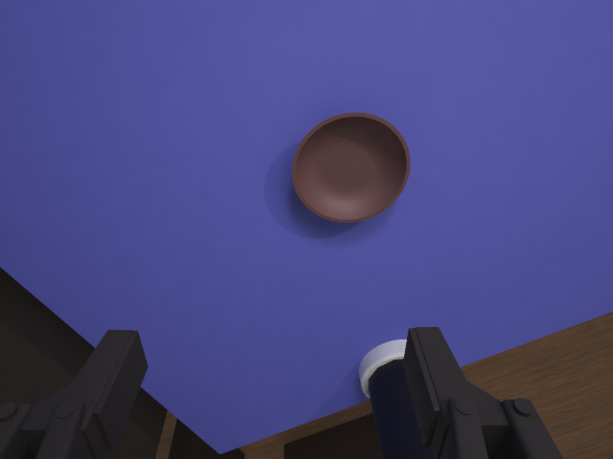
I'm aiming for the bowl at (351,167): left or right from here? -> right
Which ways, and how much each, should the gripper shift so its fingertips land on the point at (600,107) in centimeters? Digits only. Positive means right and up and forward. -> (+24.2, +1.9, +22.8)
Say how far the tool tip is from the point at (351,19). Answer in centimeters. Digits only. -> 23.7
